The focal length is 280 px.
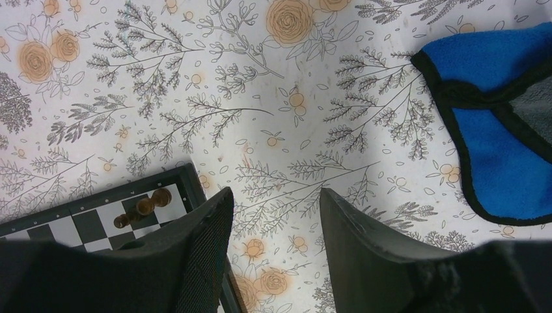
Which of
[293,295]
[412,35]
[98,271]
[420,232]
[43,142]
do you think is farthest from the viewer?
[43,142]

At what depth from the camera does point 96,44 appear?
0.266 metres

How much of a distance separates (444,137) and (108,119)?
12.12 inches

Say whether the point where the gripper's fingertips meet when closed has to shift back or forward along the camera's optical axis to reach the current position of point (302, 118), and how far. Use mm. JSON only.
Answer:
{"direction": "forward", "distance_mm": 93}

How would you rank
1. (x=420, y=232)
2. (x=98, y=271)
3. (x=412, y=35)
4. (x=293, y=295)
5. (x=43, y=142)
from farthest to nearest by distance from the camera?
(x=43, y=142)
(x=293, y=295)
(x=420, y=232)
(x=412, y=35)
(x=98, y=271)

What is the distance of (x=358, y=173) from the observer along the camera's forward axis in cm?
24.2

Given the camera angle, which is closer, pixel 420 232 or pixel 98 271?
pixel 98 271

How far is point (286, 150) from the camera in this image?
0.822ft

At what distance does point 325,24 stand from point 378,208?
0.527 feet

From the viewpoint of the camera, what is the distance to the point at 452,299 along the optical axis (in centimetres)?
4.3

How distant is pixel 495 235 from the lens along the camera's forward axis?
231 millimetres

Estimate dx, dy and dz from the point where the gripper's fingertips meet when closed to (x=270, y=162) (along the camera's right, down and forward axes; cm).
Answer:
(-0.7, -1.6, 10.6)

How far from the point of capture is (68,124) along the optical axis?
28.7 cm

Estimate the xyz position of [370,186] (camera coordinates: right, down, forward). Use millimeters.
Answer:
(79, 23, 243)

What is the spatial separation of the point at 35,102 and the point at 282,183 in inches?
10.69

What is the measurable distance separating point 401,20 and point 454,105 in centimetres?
7.7

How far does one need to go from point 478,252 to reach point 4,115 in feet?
1.375

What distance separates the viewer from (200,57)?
250 mm

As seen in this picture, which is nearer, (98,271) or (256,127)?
(98,271)

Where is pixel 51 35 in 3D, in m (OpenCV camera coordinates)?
(-0.223, -0.122, 0.273)

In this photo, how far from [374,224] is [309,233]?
17.2 cm

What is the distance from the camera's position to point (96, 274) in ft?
0.141

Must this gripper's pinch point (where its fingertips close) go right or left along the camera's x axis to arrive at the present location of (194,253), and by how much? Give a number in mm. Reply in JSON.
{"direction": "left", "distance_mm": 23}

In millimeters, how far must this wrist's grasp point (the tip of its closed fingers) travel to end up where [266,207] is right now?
118

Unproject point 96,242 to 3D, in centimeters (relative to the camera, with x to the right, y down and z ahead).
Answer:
(-18.7, 8.5, 28.7)

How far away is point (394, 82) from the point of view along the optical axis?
22.4 cm

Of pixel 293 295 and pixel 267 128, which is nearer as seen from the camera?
pixel 267 128
